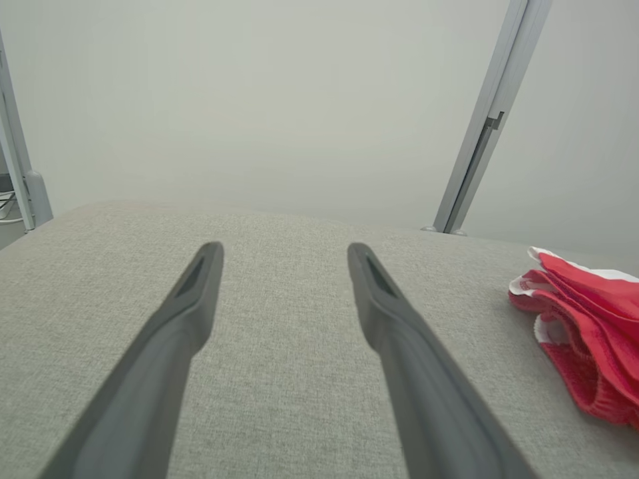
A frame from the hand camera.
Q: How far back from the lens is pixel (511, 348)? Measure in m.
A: 0.275 m
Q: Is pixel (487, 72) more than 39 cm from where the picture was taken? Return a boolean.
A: true
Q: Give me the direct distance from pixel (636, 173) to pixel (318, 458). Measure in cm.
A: 89.0 cm
